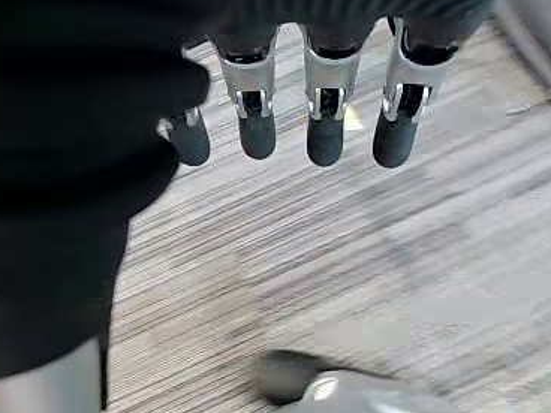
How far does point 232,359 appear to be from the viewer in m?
0.625

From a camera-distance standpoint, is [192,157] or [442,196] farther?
[442,196]

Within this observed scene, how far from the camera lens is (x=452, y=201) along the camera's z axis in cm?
64.8

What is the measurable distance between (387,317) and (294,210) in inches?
7.73

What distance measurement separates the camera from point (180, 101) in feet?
0.197

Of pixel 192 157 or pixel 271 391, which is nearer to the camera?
pixel 192 157

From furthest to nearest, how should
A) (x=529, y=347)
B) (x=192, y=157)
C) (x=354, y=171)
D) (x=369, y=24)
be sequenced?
(x=354, y=171), (x=529, y=347), (x=192, y=157), (x=369, y=24)

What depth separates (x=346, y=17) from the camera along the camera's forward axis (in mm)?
80

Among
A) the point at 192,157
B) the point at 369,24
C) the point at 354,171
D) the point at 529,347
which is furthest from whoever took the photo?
the point at 354,171

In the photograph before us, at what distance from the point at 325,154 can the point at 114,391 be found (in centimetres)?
56.6

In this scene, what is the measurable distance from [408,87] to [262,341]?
52.7cm

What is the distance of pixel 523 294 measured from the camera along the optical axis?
1.970ft

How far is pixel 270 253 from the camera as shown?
662 millimetres

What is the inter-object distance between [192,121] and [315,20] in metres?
0.067

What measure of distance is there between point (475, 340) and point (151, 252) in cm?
45.6

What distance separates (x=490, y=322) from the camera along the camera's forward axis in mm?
595

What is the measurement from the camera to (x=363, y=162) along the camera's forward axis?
0.683 metres

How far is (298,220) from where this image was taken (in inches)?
26.41

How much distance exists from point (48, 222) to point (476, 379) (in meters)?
0.634

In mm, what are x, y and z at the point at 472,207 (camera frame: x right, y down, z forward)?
(271, 1, 643)

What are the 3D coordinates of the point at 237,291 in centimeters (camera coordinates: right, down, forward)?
(-5.3, 11.8, 65.2)

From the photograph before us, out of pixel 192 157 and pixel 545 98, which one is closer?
pixel 192 157

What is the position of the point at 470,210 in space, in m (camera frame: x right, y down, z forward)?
(0.269, 0.006, 0.641)
